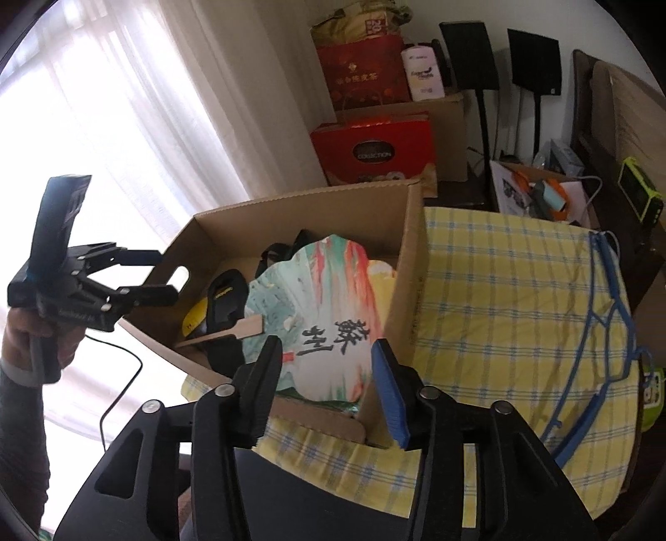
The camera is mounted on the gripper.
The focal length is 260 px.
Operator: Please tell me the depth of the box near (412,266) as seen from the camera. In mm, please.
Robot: 177
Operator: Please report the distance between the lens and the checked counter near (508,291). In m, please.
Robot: 0.246
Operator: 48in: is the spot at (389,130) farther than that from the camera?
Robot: No
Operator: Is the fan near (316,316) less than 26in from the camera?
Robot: Yes
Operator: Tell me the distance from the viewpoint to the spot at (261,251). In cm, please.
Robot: 42.1
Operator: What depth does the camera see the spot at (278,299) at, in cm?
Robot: 30.5
